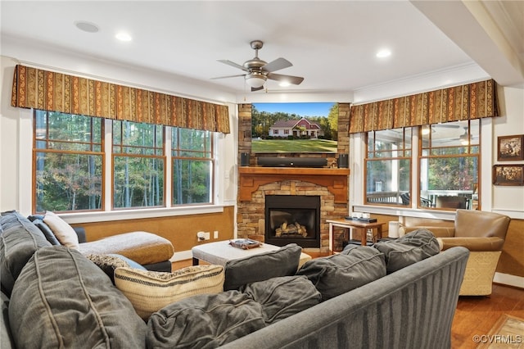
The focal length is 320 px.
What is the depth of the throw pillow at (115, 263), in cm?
126.1
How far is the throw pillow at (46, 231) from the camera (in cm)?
260.0
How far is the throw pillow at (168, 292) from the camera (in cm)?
114.8
